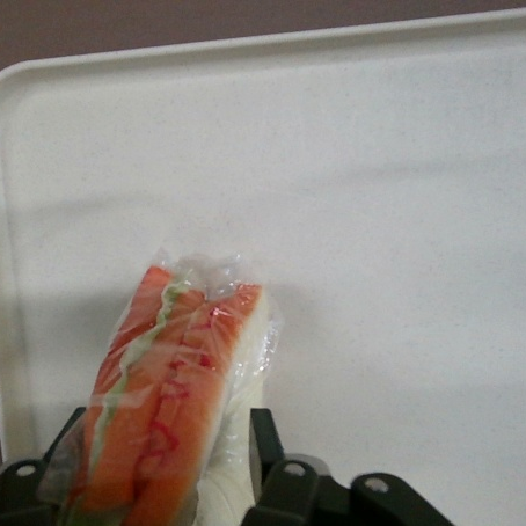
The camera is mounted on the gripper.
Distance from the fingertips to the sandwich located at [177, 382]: 4 centimetres.
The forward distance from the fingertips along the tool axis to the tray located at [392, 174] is 4 centimetres.
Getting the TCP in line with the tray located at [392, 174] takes 9 centimetres right and 9 centimetres up.
